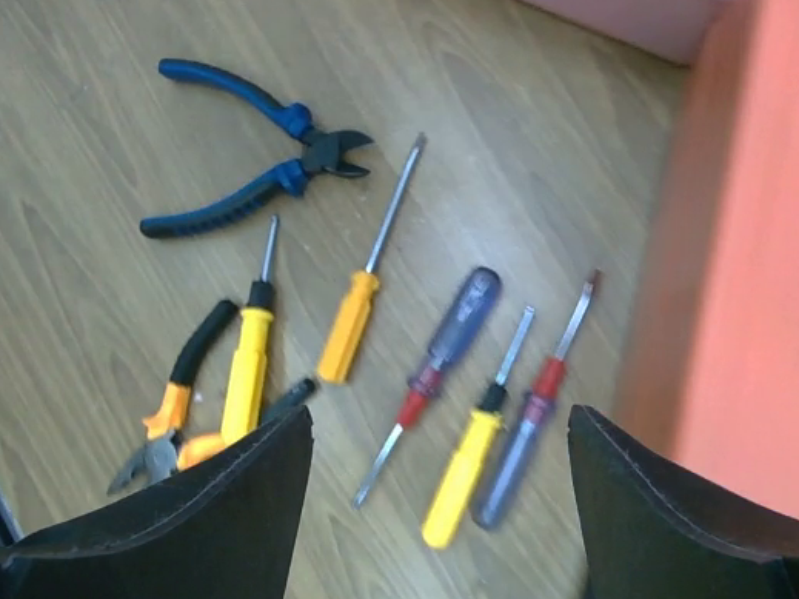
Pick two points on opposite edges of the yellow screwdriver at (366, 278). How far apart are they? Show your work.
Actual span ≈ 16.1 cm
Edges: (328, 381), (421, 133)
Span in the image = sqrt((421 - 328)^2 + (381 - 133)^2) = 265 px
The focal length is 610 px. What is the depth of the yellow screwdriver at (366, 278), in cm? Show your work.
Distance from the camera = focal length * actual span / span in the image = 610 * 16.1 / 265 = 37.1 cm
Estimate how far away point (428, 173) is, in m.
0.369
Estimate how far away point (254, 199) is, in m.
0.364
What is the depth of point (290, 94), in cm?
38.1
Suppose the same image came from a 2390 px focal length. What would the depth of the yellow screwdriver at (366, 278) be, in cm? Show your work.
Distance from the camera = focal length * actual span / span in the image = 2390 * 16.1 / 265 = 145.2 cm
